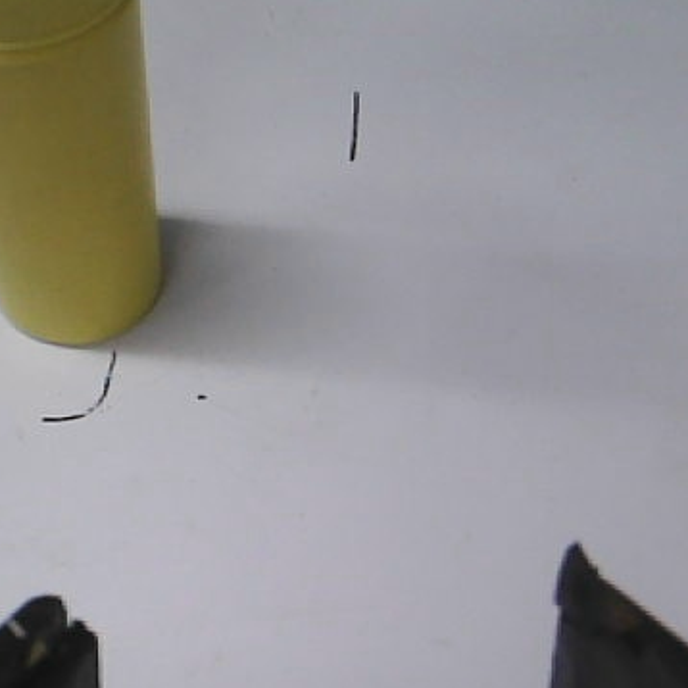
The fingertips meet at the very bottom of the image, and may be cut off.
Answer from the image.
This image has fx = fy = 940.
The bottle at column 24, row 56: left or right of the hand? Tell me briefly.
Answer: I'd say left.
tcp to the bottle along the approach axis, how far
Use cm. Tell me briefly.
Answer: I'd say 13.9 cm.
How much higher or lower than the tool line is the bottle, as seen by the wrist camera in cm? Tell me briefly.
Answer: Jog 6.8 cm up.
